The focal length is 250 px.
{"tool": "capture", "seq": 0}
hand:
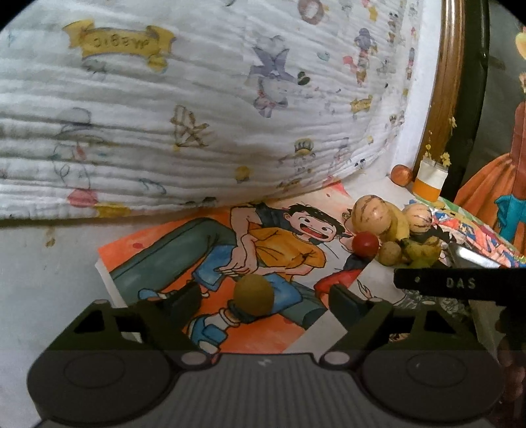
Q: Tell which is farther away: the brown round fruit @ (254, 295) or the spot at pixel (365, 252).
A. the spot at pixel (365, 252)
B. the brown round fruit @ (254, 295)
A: A
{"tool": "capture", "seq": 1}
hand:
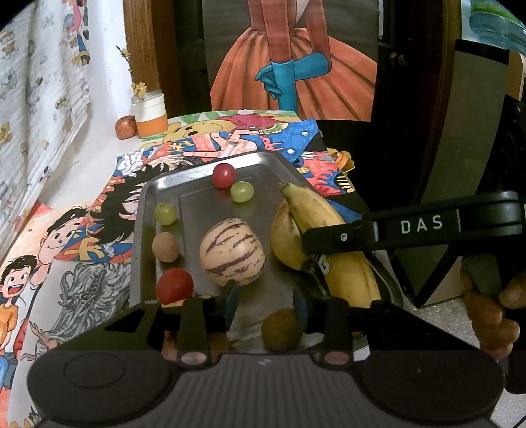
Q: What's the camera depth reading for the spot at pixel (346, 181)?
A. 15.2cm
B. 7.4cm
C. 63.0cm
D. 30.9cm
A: D
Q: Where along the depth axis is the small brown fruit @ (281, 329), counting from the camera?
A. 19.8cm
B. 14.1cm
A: B
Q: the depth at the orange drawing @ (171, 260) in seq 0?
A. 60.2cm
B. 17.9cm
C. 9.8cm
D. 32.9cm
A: B
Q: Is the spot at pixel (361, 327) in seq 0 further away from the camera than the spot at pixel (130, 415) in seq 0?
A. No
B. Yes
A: B
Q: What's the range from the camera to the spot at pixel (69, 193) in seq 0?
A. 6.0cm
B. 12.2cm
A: B
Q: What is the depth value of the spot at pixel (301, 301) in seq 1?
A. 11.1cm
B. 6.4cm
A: A
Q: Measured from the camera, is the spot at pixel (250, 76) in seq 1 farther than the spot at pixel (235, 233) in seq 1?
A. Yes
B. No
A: A
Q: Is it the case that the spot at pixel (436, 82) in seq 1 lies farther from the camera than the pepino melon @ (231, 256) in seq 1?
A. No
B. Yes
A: B
